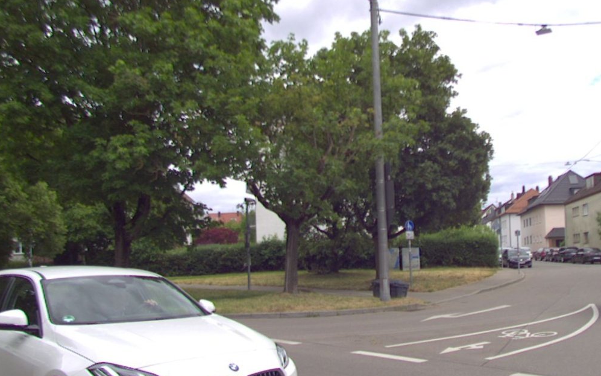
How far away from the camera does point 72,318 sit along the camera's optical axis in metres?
6.33

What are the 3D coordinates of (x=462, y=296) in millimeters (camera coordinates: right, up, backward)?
(6070, -3911, -21951)

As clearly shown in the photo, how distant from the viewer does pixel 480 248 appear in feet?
128

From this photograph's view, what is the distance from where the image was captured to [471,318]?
14.8 metres

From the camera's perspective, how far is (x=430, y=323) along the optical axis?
13.9m

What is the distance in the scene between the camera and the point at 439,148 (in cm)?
2540

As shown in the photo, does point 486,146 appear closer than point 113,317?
No

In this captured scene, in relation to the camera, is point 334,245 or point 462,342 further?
point 334,245

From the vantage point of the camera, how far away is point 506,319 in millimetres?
14312

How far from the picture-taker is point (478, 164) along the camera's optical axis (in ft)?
86.3

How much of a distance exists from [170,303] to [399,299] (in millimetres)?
14193

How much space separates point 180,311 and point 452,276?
28962 mm

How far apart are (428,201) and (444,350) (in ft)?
52.2

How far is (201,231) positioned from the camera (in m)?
23.1

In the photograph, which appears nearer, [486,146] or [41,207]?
[486,146]

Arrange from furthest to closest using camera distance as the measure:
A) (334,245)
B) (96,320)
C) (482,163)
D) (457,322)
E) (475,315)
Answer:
(334,245)
(482,163)
(475,315)
(457,322)
(96,320)

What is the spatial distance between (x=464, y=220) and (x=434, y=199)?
595cm

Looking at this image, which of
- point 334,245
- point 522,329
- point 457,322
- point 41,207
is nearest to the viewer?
point 522,329

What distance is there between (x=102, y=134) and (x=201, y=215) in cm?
459

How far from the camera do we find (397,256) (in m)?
40.1

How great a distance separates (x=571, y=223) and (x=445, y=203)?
47526 mm

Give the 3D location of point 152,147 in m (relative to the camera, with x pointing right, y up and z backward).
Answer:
(-4.50, 1.18, -18.99)

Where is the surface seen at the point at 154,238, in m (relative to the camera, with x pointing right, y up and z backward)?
(-5.11, -1.75, -21.44)
